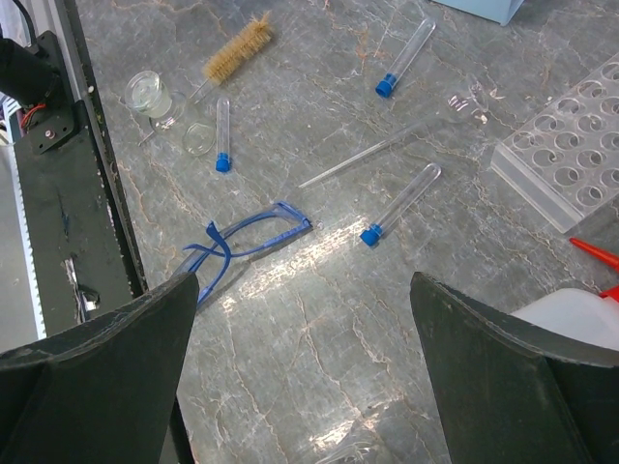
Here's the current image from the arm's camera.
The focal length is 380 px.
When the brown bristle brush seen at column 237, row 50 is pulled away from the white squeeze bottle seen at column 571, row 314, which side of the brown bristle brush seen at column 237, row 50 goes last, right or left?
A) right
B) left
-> A) right
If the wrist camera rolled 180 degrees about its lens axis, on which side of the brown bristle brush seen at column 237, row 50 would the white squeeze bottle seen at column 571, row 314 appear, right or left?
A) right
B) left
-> B) left
